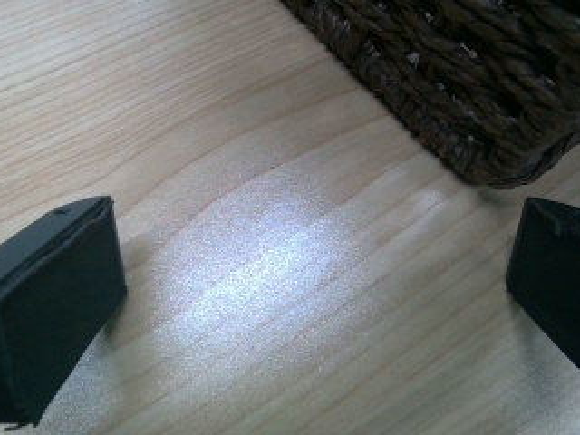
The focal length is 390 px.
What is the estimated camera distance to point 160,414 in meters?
0.086

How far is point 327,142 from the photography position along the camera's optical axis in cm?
11.3

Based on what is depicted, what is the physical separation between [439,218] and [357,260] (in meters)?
0.025

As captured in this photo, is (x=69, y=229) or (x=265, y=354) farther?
(x=265, y=354)

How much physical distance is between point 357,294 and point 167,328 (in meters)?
0.046

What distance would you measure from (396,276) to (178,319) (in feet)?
0.177

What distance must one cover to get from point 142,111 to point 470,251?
0.100 metres

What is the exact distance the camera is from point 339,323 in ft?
0.307

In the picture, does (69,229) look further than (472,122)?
No

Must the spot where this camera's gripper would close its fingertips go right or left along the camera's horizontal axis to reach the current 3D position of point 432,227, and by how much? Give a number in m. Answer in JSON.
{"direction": "right", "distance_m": 0.028}

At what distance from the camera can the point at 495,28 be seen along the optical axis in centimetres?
7.5

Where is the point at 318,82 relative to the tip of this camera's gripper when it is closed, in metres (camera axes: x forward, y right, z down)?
(0.010, -0.001, -0.044)

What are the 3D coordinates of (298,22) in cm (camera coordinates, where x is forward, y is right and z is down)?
(13.1, 0.3, -6.5)

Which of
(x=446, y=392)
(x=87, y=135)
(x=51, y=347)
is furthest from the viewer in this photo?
(x=87, y=135)

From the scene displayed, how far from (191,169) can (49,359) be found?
0.059 metres

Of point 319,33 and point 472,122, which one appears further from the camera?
point 319,33

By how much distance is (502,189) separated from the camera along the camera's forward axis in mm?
108

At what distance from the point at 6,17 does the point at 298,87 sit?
10.1cm

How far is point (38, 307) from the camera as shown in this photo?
61mm

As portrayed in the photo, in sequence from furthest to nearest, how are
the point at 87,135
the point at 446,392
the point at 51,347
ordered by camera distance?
the point at 87,135
the point at 446,392
the point at 51,347

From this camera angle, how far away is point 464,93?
0.092m

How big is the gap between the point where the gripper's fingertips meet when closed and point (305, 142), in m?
0.024

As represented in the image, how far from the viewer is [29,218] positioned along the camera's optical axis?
0.103 metres

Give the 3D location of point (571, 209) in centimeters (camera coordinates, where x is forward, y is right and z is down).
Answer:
(7.7, 5.6, -0.2)

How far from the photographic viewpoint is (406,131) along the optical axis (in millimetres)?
115

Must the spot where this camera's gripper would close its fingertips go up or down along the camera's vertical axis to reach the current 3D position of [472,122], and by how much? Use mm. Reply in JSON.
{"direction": "up", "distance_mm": 25}

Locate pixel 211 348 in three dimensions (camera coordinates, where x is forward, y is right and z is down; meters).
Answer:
(0.091, -0.018, 0.030)
